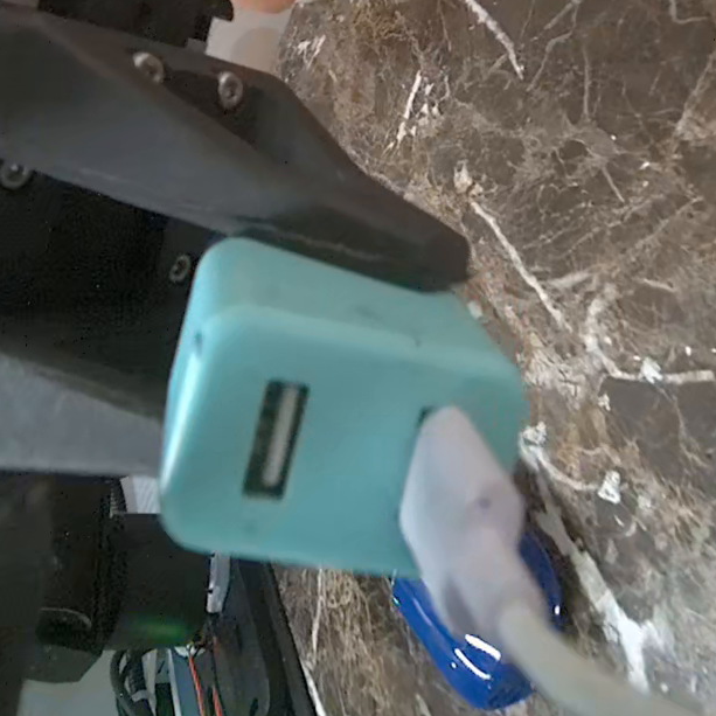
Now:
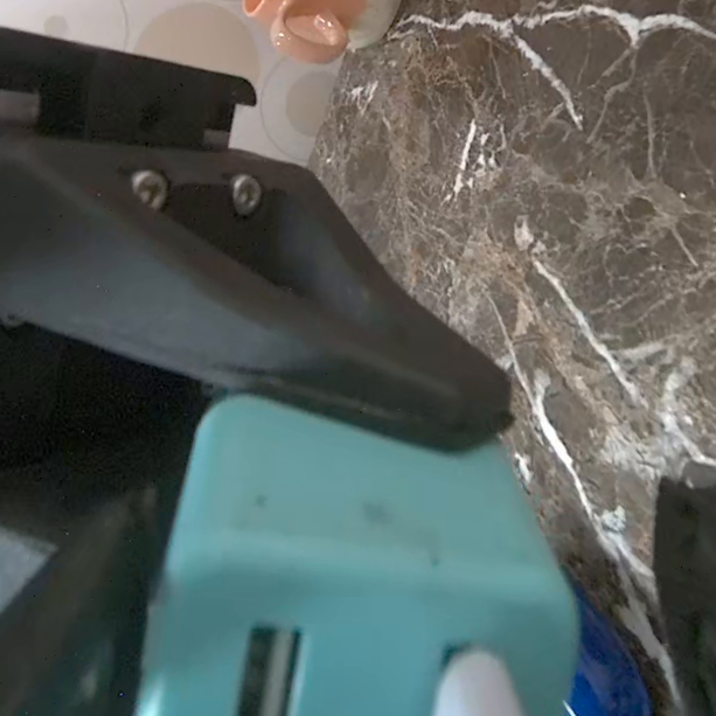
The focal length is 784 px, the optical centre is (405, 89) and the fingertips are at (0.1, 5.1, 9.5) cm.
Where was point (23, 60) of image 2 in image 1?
out of view
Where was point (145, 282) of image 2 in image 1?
[151, 139]
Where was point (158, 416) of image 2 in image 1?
[131, 291]
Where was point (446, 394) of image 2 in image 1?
[416, 242]
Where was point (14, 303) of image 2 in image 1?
[24, 156]
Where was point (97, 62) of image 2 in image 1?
out of view
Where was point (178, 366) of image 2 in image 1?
[179, 214]
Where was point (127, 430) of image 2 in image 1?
[105, 300]
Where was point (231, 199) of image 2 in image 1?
[217, 92]
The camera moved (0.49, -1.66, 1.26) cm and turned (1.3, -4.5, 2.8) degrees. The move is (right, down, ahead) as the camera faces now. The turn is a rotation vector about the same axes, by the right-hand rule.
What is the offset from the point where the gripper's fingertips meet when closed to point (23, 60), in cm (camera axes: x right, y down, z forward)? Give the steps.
Match in image 1: out of view, so can't triangulate
Depth: about 13.9 cm
Right of the camera = (x - centre x) * depth / focal length = (23 - 405) * 13.9 / 784 = -6.8 cm
Down from the camera = (y - centre y) * depth / focal length = (60 - 89) * 13.9 / 784 = -0.5 cm
Offset = (right, down, depth) - fingertips = (-6.8, -0.5, 13.9) - (0.1, 5.1, 9.5) = (-6.9, -5.6, 4.4) cm
Between the fingers? no
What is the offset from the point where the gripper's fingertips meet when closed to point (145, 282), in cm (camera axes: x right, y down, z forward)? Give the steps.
Match in image 1: (151, 139)
Lens distortion: small, but non-square pixels can throw off triangulation
Depth: about 10.8 cm
Right of the camera: about -3.6 cm
Down from the camera: about 2.5 cm
Offset = (right, down, depth) - fingertips = (-3.6, 2.5, 10.8) - (0.1, 5.1, 9.5) = (-3.7, -2.6, 1.3) cm
Between the fingers? no
